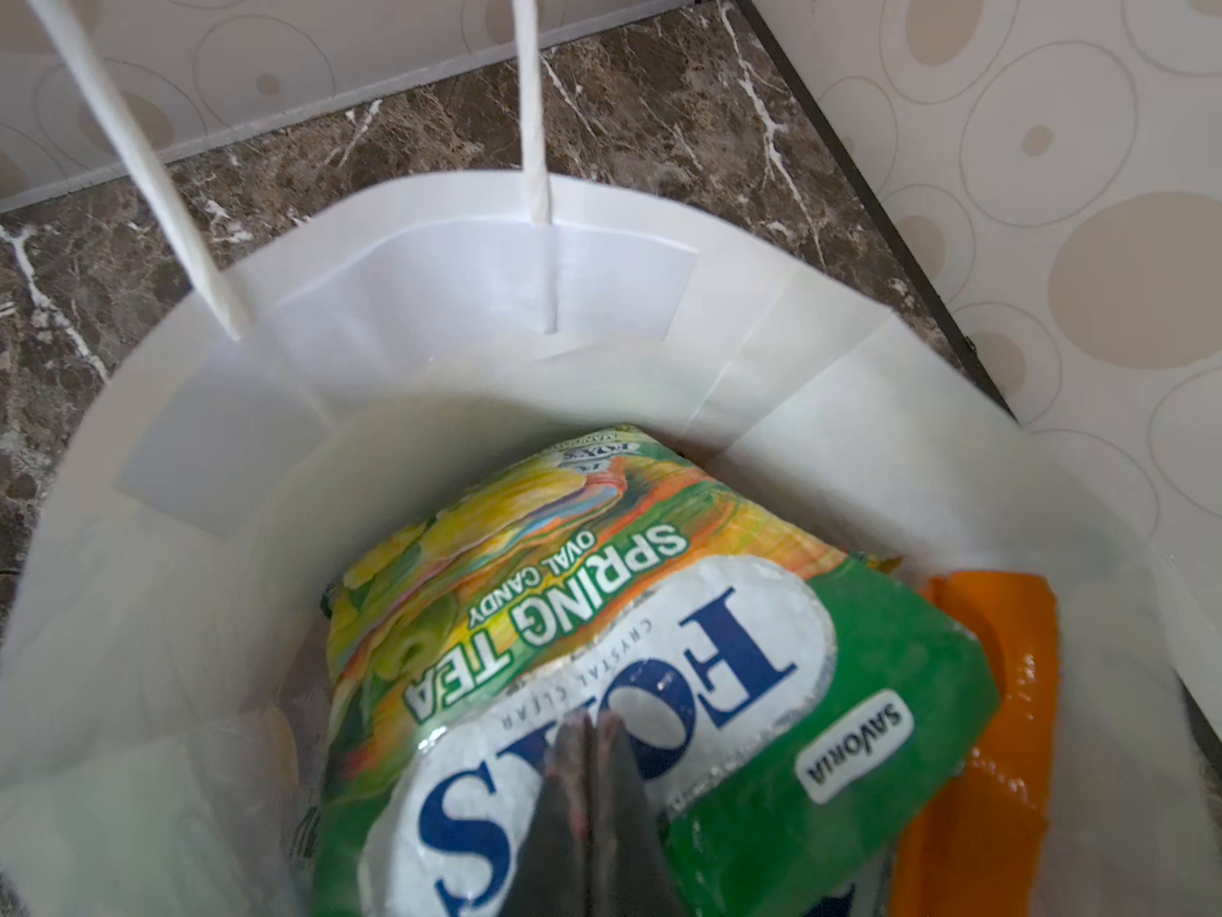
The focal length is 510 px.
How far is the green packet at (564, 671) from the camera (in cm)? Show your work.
Physical size ≈ 14.9 cm
Edges: (330, 671), (988, 671)
Size in the image = 988 - 330 = 658 px
Depth = focal length × physical size / size in the image = 510 × 14.9 / 658 = 11.5 cm
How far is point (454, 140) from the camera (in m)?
0.414
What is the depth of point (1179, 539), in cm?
35.8
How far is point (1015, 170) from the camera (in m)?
0.364
